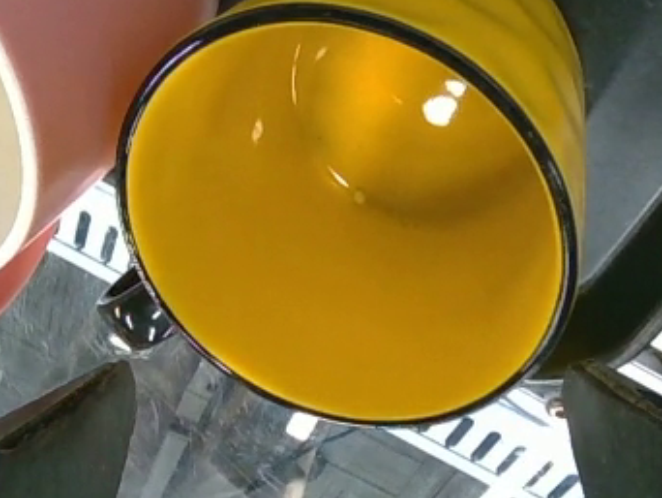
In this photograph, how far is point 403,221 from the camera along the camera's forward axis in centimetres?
20.4

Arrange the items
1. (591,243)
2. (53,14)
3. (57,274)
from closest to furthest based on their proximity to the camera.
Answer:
(53,14)
(591,243)
(57,274)

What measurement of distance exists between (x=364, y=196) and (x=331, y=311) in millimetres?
44

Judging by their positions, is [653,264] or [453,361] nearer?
[453,361]

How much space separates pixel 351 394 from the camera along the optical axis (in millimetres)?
161

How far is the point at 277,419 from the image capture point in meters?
0.298

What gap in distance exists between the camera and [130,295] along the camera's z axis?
0.632 ft

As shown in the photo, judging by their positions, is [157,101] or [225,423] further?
[225,423]

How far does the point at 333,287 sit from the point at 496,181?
51mm

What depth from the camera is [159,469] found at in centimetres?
34.4

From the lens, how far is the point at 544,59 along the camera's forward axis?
0.463 feet

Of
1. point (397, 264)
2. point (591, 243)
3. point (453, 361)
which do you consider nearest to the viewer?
point (453, 361)

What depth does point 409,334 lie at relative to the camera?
0.552ft

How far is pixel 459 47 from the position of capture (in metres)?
0.115

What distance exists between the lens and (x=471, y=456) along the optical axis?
27.7 centimetres

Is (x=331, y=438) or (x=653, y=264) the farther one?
(x=331, y=438)

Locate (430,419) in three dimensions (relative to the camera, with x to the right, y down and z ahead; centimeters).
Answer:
(2.0, 3.4, 15.1)

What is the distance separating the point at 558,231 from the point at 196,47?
0.067 m

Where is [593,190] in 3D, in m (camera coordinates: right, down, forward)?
(0.072, -0.016, 0.208)

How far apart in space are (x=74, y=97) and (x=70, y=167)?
13mm

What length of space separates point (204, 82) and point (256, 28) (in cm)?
3.2

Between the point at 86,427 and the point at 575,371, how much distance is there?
91mm

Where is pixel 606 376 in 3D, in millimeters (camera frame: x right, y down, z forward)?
(48, 22, 129)
